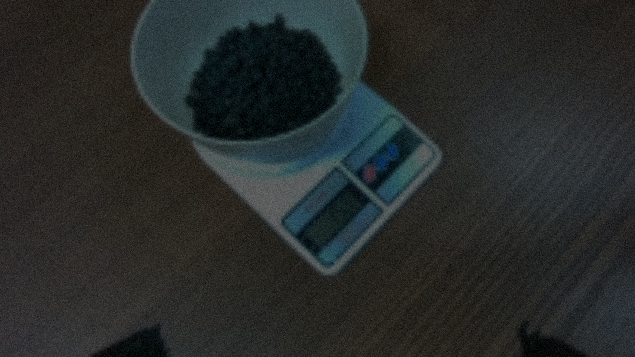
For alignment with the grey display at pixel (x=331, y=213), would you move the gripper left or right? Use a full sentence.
To center on the grey display at pixel (x=331, y=213), the arm must translate left.
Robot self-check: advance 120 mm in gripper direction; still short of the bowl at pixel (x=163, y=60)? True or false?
true
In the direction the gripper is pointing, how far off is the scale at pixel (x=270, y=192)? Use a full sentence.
Depth-wise, along the approach, the scale at pixel (x=270, y=192) lies in front of the fingers by 228 mm.
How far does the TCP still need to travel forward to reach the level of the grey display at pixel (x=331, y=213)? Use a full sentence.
Depth-wise, along the approach, the grey display at pixel (x=331, y=213) lies in front of the fingers by 219 mm.
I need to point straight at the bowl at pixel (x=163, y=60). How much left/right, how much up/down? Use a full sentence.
In the wrist camera view, aligning the jaws with the bowl at pixel (x=163, y=60) takes a move of 147 mm to the left and 49 mm up.
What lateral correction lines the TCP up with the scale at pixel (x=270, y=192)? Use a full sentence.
The left/right gap between the gripper fingers and the scale at pixel (x=270, y=192) measures 69 mm to the left.
